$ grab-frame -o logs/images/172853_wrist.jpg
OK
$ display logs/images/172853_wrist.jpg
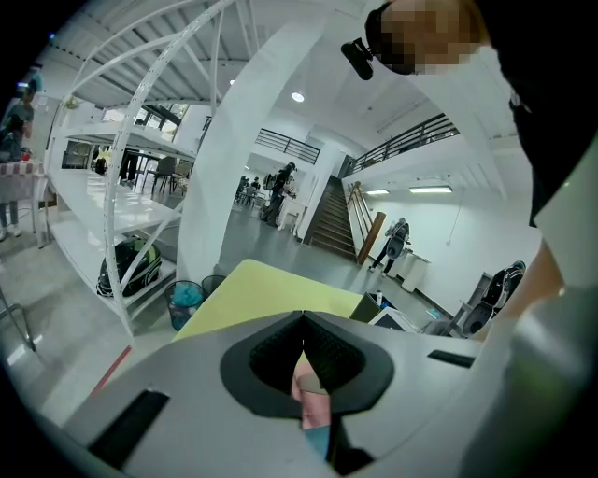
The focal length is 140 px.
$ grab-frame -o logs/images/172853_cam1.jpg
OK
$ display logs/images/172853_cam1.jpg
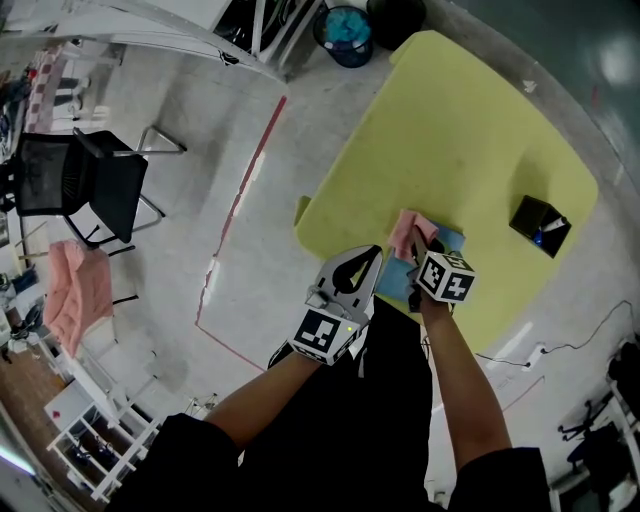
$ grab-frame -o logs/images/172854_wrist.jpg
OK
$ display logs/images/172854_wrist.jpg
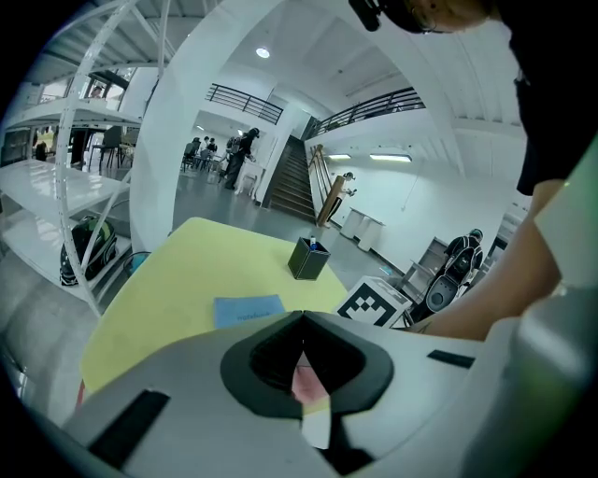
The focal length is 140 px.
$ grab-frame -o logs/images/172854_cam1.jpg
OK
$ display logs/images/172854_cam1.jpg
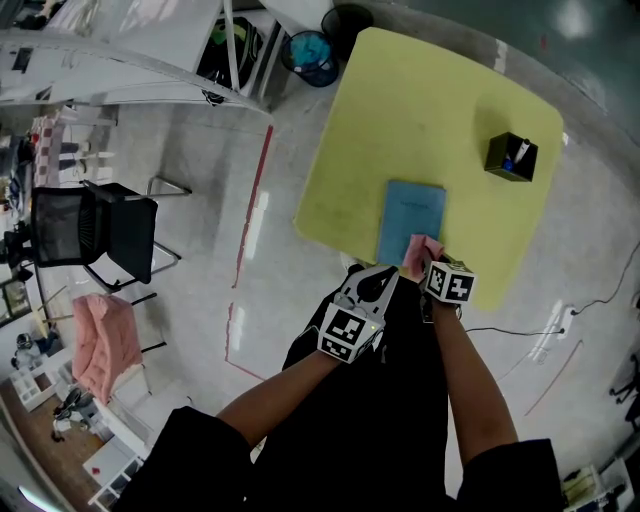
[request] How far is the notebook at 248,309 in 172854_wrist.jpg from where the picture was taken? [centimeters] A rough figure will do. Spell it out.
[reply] twenty-seven centimetres
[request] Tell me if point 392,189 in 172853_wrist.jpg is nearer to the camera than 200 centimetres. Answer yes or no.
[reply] no
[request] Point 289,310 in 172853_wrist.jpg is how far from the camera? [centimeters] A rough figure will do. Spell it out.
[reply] thirty-seven centimetres
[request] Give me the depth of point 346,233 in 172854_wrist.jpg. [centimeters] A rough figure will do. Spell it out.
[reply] three hundred fifty-four centimetres
